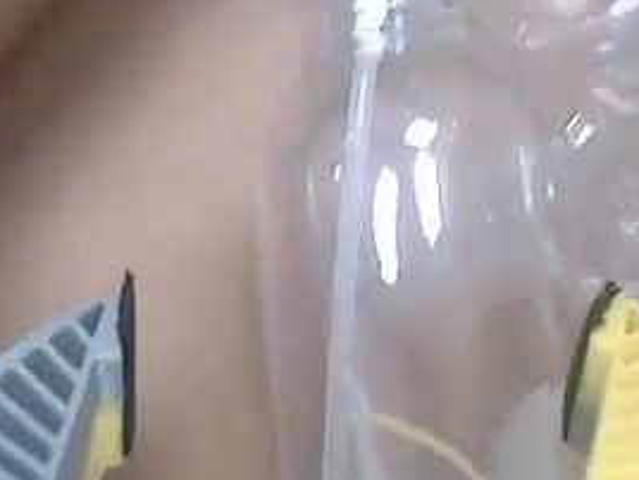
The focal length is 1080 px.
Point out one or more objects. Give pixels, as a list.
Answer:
- capped bottle (411,235)

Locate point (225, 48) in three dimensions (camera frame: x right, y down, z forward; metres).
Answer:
(-0.014, -0.029, 0.161)

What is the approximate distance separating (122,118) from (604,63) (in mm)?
76

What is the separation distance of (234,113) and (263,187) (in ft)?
0.04

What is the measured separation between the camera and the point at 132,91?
0.16 metres

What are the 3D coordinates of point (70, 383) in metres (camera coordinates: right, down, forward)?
(-0.026, 0.015, 0.112)

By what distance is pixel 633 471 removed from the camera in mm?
102

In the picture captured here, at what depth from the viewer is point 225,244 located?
164 mm

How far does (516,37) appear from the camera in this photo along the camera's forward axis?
6.62 inches

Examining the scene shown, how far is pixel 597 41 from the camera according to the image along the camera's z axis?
0.563 feet

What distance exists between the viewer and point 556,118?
0.555ft

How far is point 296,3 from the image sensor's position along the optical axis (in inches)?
6.39

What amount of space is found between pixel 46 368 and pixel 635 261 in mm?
99

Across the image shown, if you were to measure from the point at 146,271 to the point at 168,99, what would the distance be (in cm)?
2.6

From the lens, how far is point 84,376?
11.3 cm
